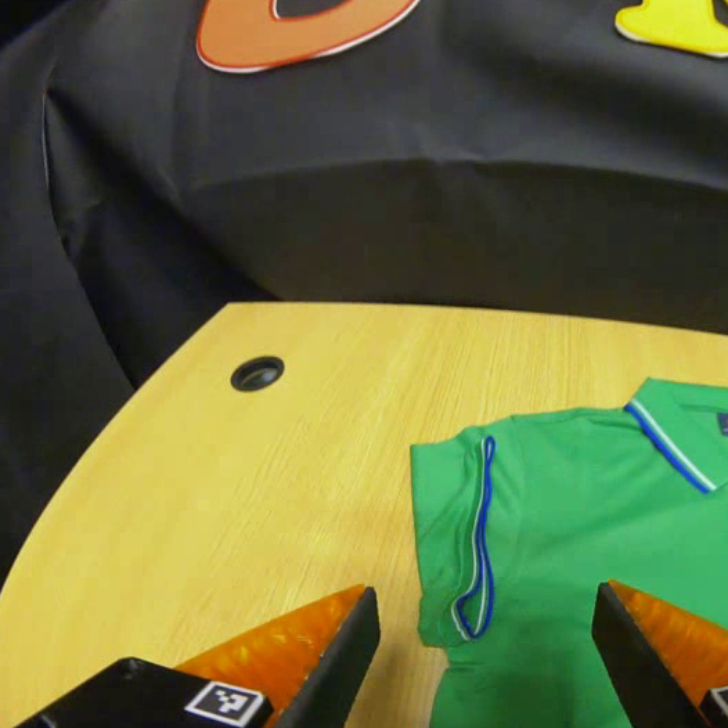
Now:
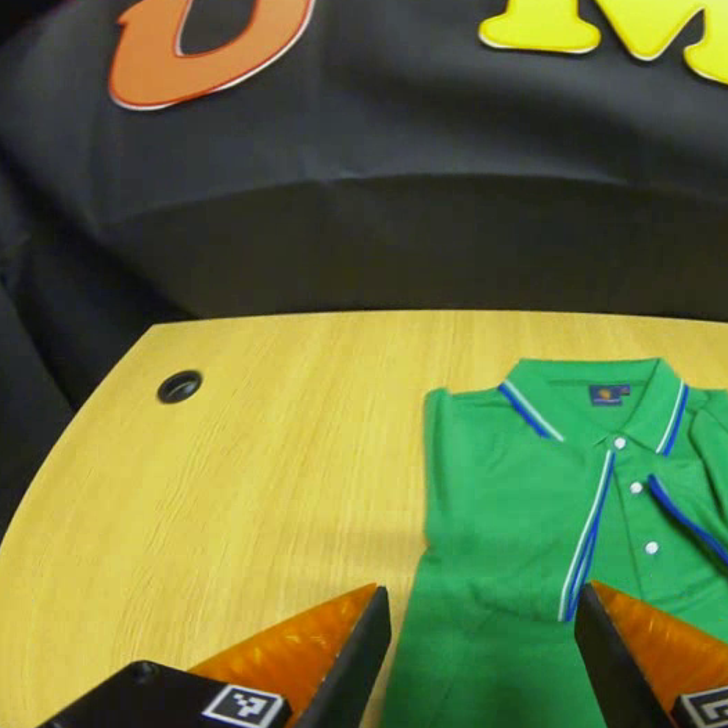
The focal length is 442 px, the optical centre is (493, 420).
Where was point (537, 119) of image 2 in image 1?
[677, 120]
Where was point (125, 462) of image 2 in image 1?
[183, 452]
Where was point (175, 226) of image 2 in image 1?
[264, 198]
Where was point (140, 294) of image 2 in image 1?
[218, 269]
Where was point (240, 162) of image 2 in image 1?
[346, 133]
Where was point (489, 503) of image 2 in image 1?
[615, 535]
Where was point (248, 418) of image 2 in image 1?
[335, 416]
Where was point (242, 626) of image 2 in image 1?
hidden
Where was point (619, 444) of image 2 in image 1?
out of view
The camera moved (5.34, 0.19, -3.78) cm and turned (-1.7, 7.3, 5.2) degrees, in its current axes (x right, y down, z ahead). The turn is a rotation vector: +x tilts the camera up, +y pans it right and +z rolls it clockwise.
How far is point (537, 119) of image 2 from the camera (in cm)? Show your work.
In image 1: (677, 120)
Lens distortion: too large to triangulate
Estimated depth ≈ 30.9 cm
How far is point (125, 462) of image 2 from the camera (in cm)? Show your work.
In image 1: (183, 452)
Lens distortion: too large to triangulate
Estimated depth ≈ 31.3 cm
